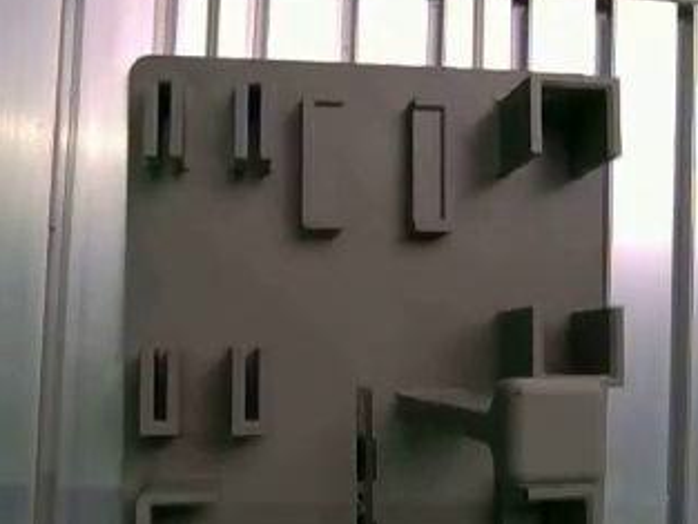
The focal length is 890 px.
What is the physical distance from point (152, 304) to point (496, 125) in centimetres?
16.8

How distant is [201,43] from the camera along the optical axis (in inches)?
15.21

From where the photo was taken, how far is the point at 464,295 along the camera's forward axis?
383mm

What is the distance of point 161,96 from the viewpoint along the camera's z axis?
1.181ft

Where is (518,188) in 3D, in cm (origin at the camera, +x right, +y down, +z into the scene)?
(7.4, -3.2, 39.3)

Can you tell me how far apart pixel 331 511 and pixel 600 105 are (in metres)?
0.201

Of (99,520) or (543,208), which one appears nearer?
(99,520)

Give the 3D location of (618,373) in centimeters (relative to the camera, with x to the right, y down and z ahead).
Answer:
(10.6, 4.4, 34.8)

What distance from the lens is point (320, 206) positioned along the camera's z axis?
0.368 meters

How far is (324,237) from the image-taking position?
377 millimetres

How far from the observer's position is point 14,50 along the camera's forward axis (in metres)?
0.373

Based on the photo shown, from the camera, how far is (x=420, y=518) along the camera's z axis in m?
0.371

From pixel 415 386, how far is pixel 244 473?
8.1cm

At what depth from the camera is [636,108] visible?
41.3cm

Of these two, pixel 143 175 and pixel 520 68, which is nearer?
pixel 143 175

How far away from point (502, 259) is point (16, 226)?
207 millimetres

